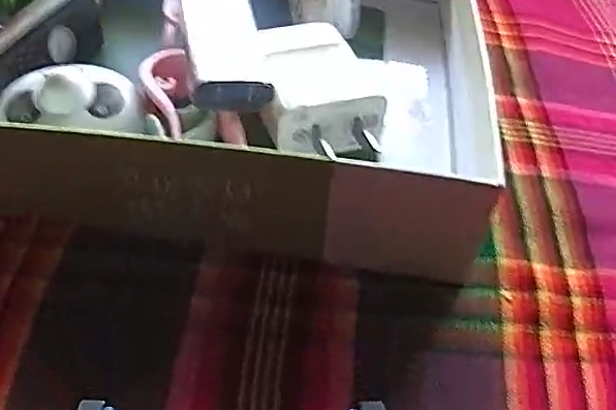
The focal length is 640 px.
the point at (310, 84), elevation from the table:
2.2 centimeters
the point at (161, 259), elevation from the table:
0.0 centimeters
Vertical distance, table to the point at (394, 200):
2.7 centimeters
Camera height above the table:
12.5 centimeters
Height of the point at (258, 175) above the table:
2.9 centimeters
